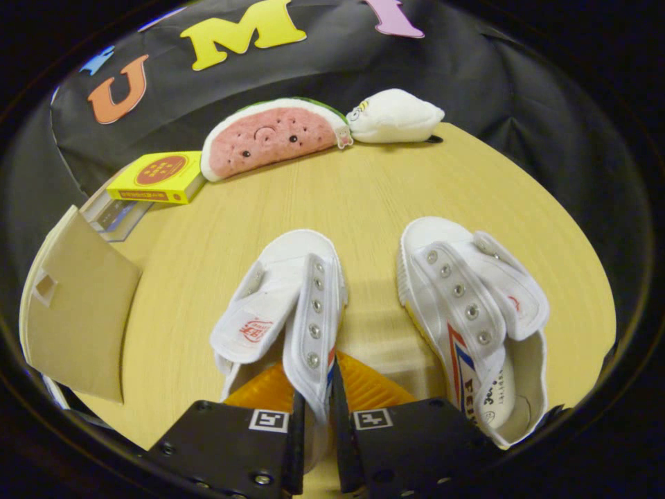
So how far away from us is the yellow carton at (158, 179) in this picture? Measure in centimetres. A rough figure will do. The camera is 35 cm from the yellow carton at (158, 179).
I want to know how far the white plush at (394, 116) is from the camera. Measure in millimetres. Roughly 322 mm from the viewpoint.
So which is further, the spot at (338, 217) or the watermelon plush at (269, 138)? The farther one is the watermelon plush at (269, 138).
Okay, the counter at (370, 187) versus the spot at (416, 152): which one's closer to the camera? The counter at (370, 187) is nearer the lens.
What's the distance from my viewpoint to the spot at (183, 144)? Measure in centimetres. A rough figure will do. Somewhere near 52 cm.
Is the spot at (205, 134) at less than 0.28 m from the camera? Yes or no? no
